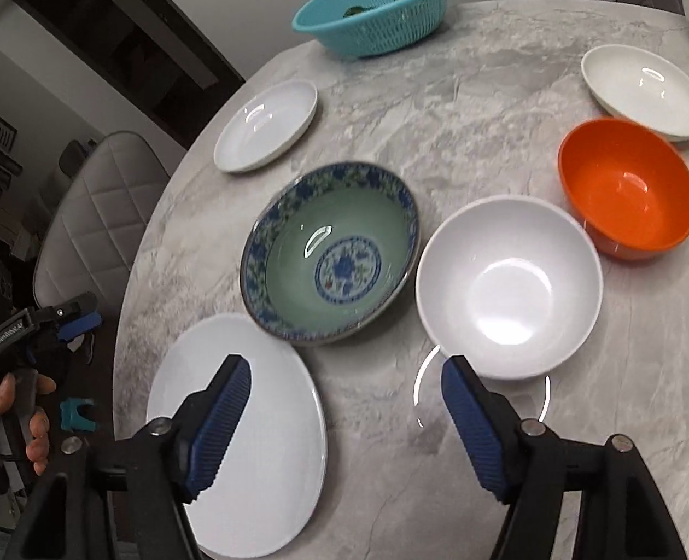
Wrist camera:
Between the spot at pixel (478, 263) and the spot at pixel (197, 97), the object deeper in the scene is the spot at pixel (197, 97).
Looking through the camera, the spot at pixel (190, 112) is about 2.661m away.
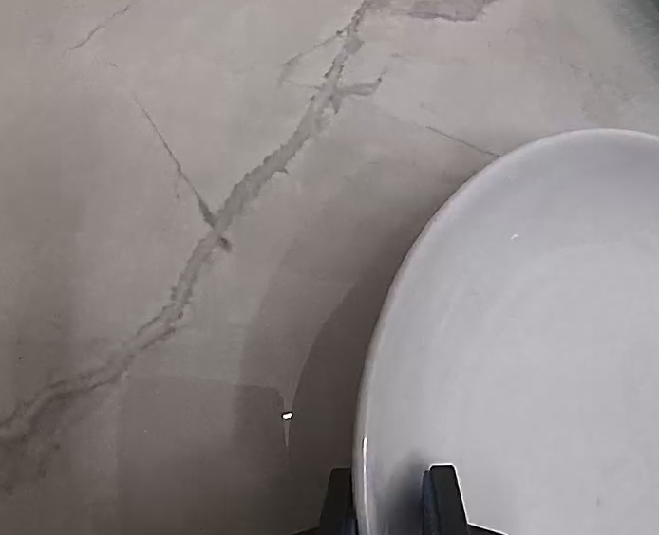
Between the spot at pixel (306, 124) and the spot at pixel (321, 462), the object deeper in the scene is the spot at pixel (306, 124).
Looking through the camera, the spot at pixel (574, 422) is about 0.136m away.
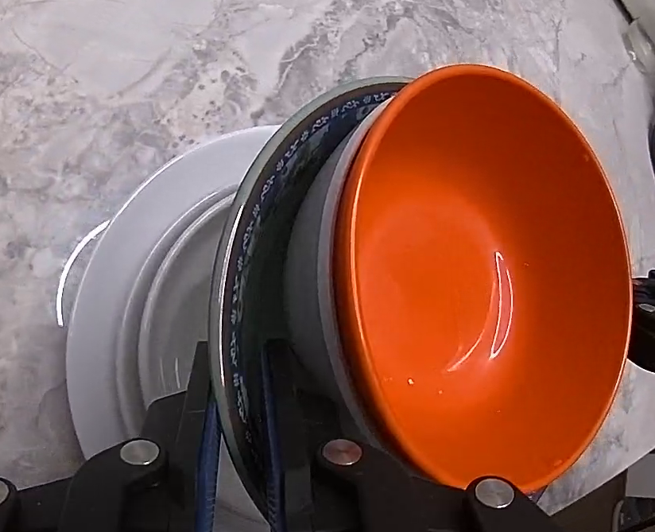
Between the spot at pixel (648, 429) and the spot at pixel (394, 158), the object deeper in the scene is the spot at pixel (648, 429).
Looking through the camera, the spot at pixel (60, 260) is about 0.188m away.
